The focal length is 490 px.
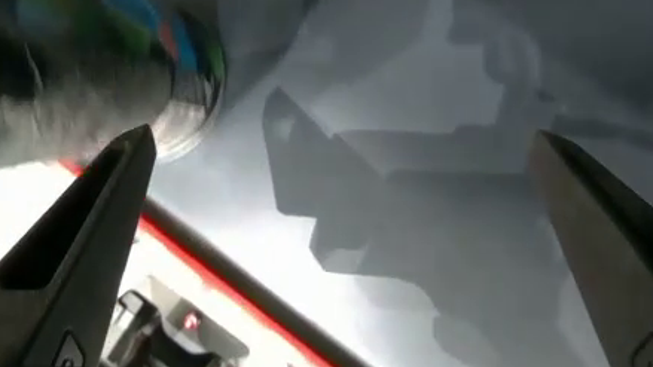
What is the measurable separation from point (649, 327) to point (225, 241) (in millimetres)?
162

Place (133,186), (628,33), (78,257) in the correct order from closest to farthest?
1. (78,257)
2. (133,186)
3. (628,33)

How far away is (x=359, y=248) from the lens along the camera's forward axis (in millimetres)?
205

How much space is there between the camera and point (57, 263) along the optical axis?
8.3 cm

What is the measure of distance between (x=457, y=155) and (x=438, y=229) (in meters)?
0.03

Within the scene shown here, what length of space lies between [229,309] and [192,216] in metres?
0.04

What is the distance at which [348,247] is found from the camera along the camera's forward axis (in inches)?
8.11

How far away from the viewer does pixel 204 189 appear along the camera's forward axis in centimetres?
21.3

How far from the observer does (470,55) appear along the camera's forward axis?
19.9cm

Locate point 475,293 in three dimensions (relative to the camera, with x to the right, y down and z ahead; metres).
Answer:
(0.060, 0.044, 0.200)

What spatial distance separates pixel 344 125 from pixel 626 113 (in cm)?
11.1

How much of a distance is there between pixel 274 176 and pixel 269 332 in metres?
0.07

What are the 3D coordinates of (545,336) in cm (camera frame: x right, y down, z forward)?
(8.6, 6.0, 19.7)

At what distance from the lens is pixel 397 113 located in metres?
0.20

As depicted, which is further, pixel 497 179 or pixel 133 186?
pixel 497 179

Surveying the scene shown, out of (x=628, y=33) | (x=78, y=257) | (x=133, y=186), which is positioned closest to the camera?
(x=78, y=257)

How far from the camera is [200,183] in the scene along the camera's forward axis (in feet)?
0.70

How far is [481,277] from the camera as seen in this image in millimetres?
200

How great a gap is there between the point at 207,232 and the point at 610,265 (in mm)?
160

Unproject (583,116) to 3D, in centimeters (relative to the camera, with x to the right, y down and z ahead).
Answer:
(10.2, -2.7, 19.4)

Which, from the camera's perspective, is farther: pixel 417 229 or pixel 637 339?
pixel 417 229

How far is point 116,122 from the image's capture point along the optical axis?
5.37 inches
